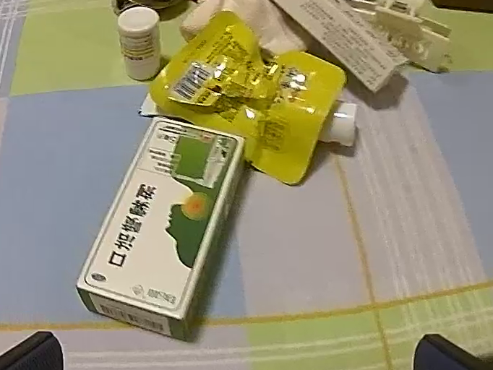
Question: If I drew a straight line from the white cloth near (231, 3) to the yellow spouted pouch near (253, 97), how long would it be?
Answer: 77mm

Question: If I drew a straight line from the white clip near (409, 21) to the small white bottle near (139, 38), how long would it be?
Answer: 190mm

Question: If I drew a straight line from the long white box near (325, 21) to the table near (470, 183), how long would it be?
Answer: 144mm

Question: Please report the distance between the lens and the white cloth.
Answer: 343mm

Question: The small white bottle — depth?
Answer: 333mm

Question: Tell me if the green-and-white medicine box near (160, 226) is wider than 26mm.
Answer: yes

